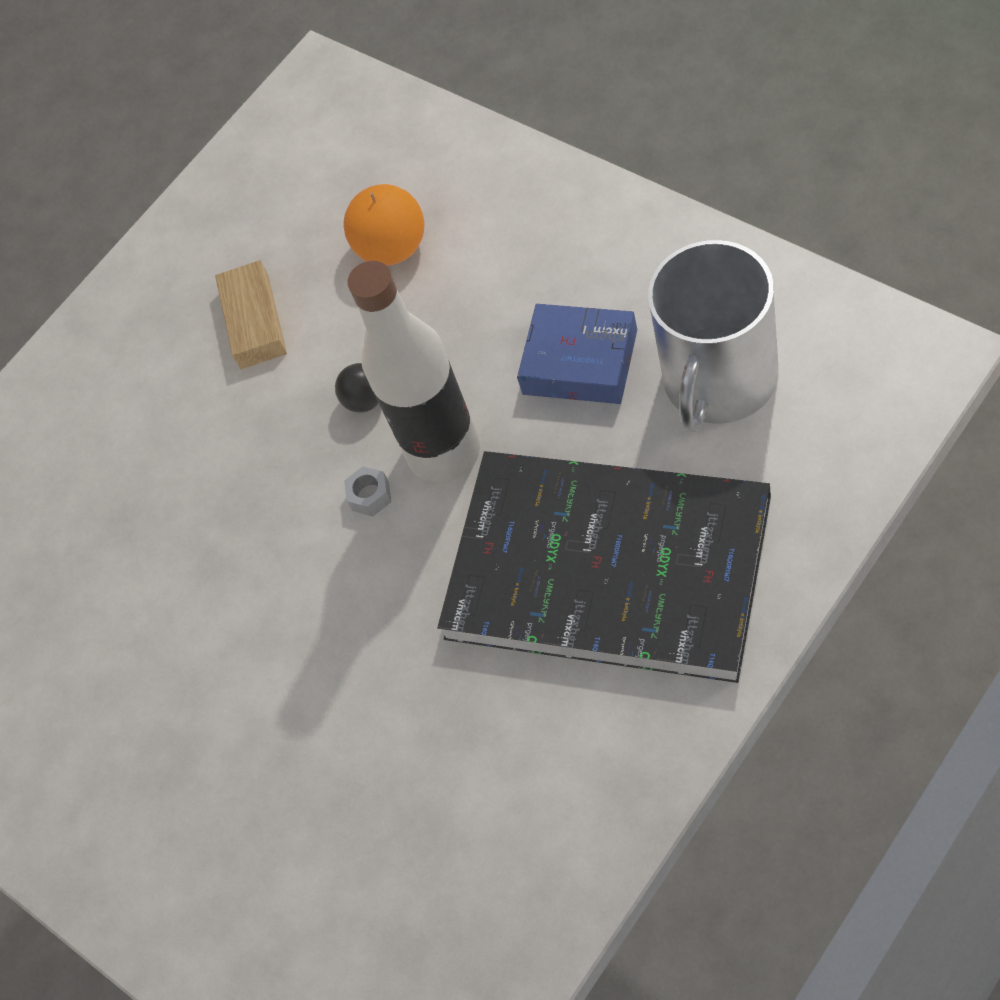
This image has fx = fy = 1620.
<question>Any idea how far the book @ <608, 565> is from the box @ <577, 353>?
A: 0.4 m B: 0.3 m C: 0.2 m D: 0.1 m</question>
<answer>C</answer>
<question>If I'm looking through this camera, how far away is the box @ <577, 353>?
A: 1.3 m B: 0.1 m C: 0.6 m D: 0.3 m</question>
<answer>A</answer>
<question>Give me the depth of the book @ <608, 565>.
A: 0.8 m B: 1.2 m C: 1.8 m</question>
<answer>B</answer>
<question>In three-dimensional space, how far apart are the block @ <250, 315> and the nut @ <363, 481> in meters? No need to be exact.</question>
<answer>0.2 m.</answer>
<question>Estimate the camera's range to the block @ <250, 315>.
A: 1.4 m B: 0.8 m</question>
<answer>A</answer>
